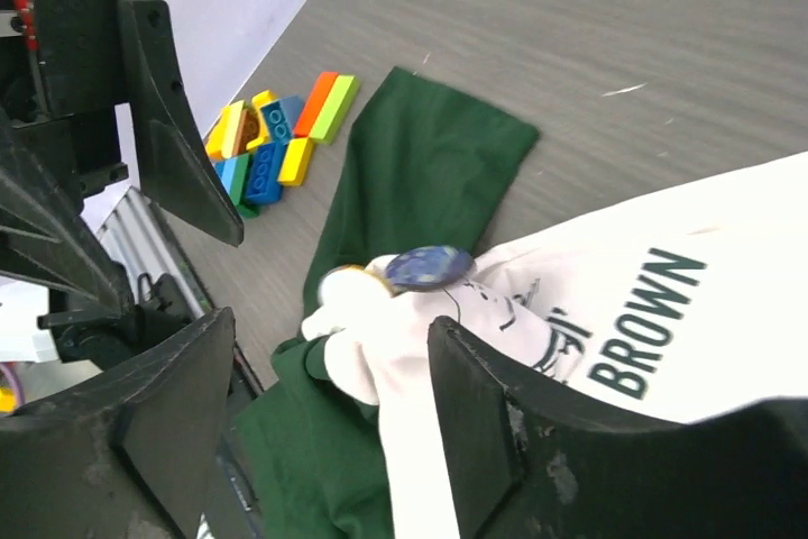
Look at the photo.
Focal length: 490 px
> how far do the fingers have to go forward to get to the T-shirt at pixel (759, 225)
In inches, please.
4.4 in
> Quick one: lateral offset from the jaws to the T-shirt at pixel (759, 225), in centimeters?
24.1 cm right
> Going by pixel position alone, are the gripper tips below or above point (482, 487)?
above
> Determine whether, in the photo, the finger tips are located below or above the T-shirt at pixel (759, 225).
below
